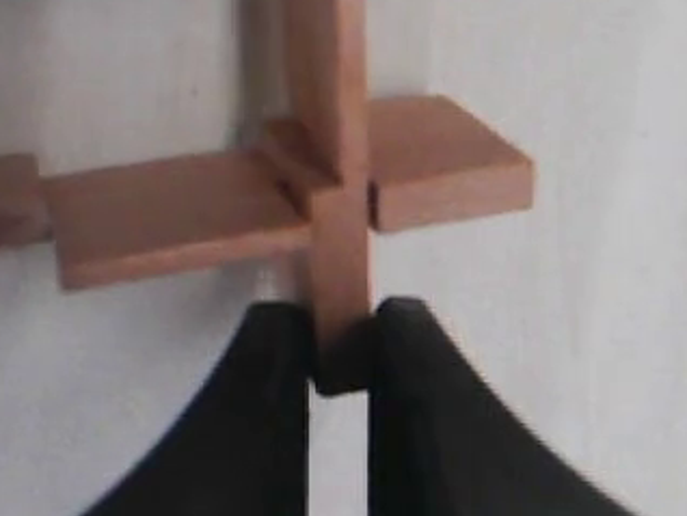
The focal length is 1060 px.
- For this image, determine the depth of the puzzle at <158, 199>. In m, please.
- 0.117 m.
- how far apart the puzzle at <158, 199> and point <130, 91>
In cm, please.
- 1.5 cm.
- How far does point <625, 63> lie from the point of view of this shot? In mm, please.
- 147 mm.
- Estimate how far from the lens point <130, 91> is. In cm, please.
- 12.2 cm.
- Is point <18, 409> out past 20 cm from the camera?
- No.
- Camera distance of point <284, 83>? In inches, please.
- 5.1 in.
